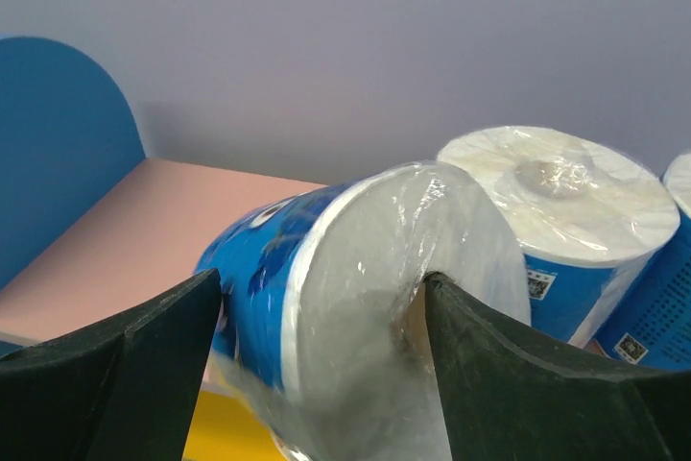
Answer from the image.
Prompt: To tow the roll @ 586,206 further from the centre of the photo, which side of it should the rope be tied to, right or left?
Response: right

Prompt: Suppose a sheet of paper hides the photo's right half. Would most of the pink top board @ 126,254 be hidden?
Response: no

